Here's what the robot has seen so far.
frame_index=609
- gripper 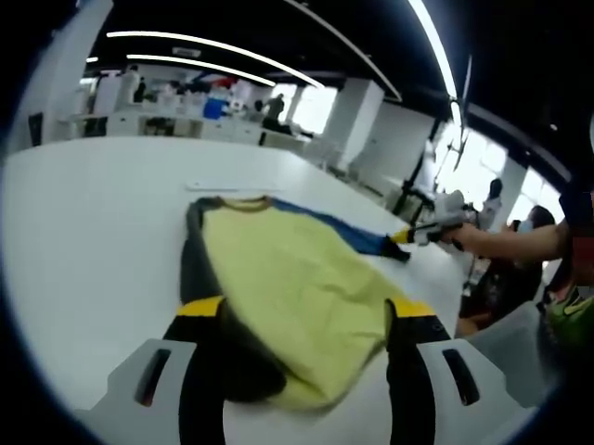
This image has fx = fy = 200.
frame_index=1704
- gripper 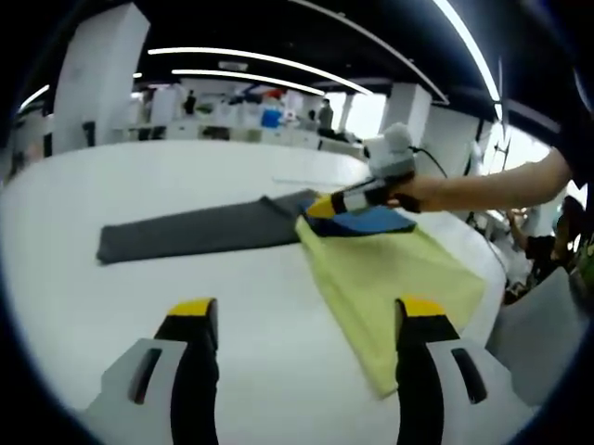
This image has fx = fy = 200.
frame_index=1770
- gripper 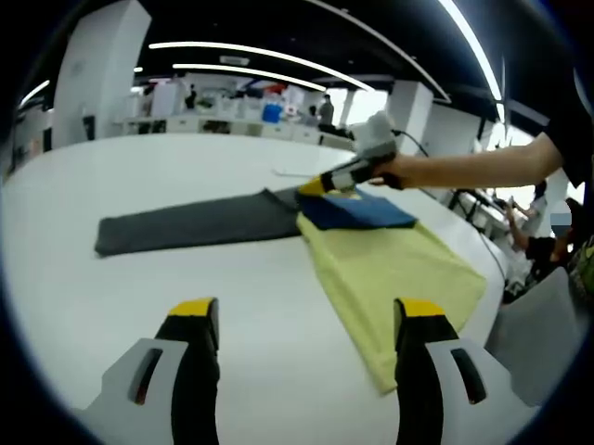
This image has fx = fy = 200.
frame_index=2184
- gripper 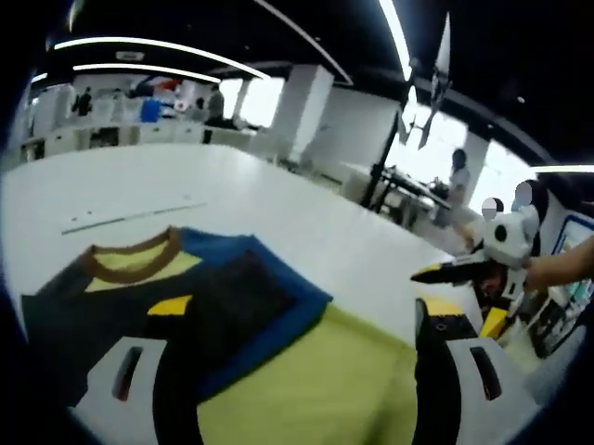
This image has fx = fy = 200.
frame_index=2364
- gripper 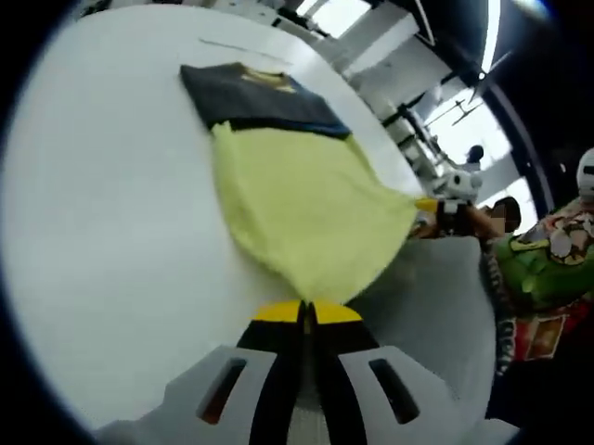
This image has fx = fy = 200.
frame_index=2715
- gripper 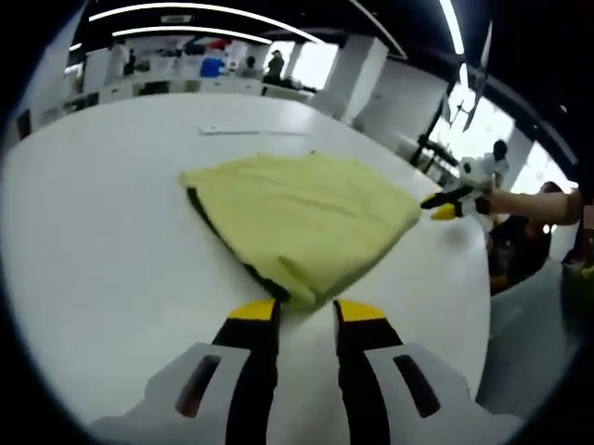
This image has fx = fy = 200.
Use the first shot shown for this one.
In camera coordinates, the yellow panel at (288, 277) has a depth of 26 centimetres.
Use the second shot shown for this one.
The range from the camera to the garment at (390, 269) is 28 centimetres.
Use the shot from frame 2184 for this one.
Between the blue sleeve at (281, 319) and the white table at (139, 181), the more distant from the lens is the white table.
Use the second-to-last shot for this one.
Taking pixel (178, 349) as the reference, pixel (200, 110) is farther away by 10 centimetres.
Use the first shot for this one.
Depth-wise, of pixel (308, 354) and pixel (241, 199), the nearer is pixel (308, 354).
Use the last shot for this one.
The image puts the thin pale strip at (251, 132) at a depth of 40 centimetres.
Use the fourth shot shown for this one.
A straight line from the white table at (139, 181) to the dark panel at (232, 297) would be 37 centimetres long.
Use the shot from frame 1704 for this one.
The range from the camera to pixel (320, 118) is 449 centimetres.
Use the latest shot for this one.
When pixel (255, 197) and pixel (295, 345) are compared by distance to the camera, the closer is pixel (295, 345).
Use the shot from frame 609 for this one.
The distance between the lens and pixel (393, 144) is 443 centimetres.
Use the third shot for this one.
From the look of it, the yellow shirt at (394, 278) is 25 centimetres from the camera.
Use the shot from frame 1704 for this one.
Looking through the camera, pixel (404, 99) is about 354 centimetres away.
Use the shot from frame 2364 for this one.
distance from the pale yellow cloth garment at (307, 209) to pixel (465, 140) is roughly 425 centimetres
